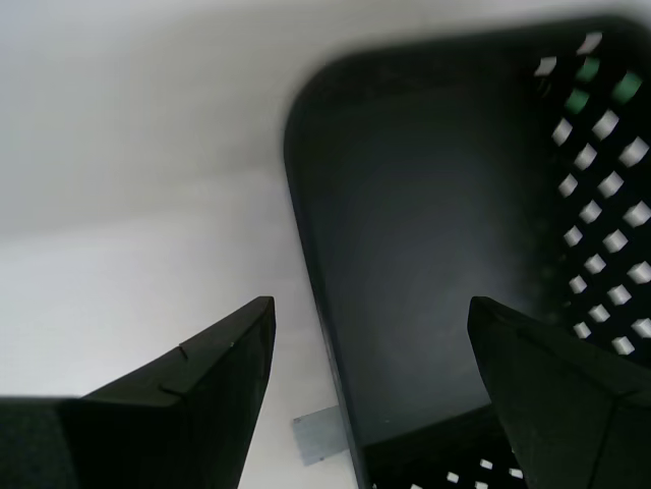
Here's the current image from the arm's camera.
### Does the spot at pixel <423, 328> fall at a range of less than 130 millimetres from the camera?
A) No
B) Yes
A)

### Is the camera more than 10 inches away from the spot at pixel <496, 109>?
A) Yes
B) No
B)

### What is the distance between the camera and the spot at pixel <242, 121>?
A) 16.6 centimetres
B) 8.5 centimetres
A)

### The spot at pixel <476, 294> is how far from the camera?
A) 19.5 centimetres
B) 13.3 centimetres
A)

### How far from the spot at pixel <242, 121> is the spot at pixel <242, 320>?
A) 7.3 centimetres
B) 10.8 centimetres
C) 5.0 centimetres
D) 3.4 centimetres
B)

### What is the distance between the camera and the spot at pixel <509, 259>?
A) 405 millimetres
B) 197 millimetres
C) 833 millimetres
B)

